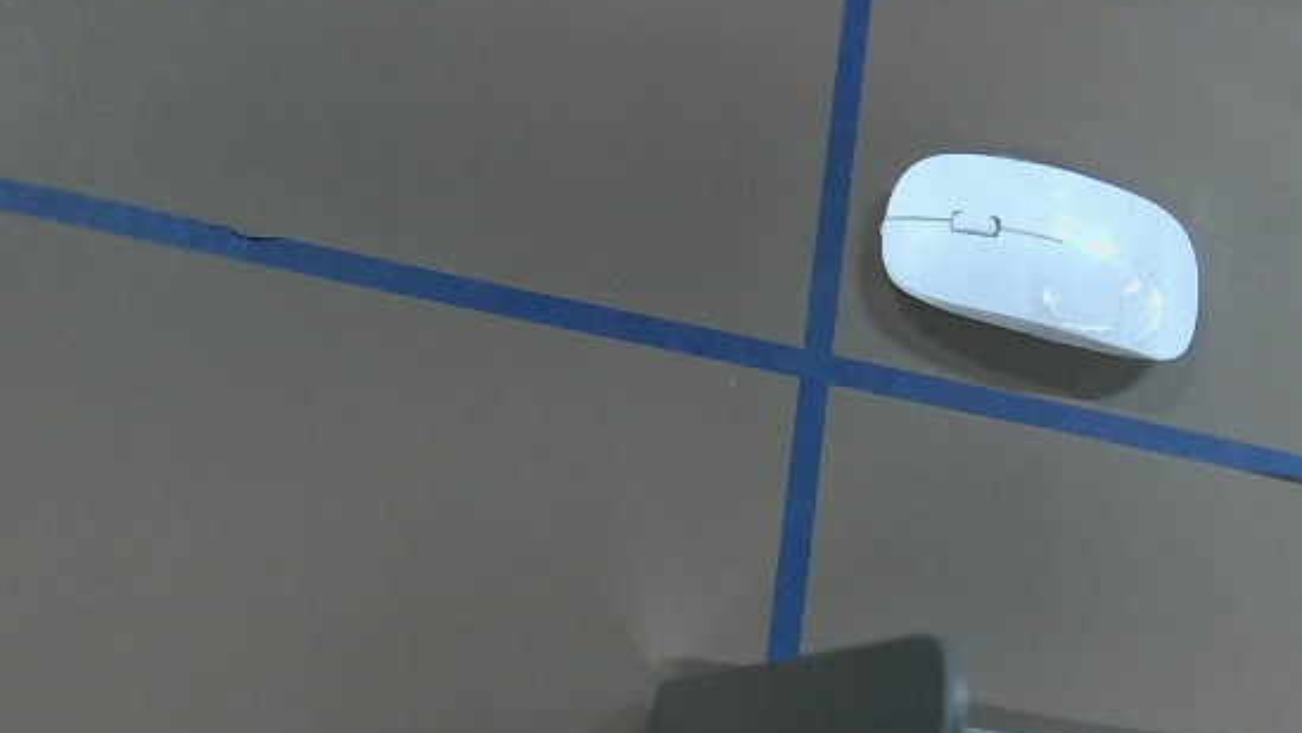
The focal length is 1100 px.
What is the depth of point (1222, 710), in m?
0.352
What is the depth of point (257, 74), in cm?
34.3
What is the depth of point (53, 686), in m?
0.287
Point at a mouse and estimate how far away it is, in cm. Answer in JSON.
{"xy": [1054, 255], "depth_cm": 35.9}
